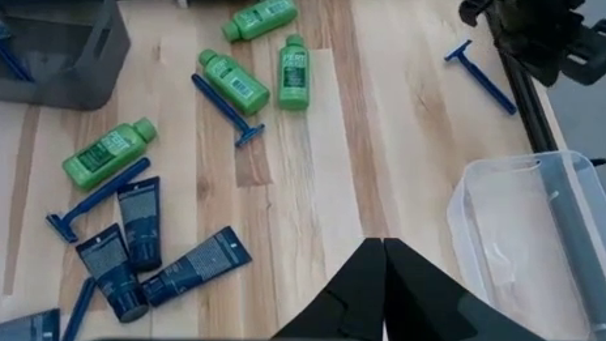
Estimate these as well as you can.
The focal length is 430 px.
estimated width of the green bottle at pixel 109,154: 3.9 cm
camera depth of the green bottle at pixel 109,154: 45.3 cm
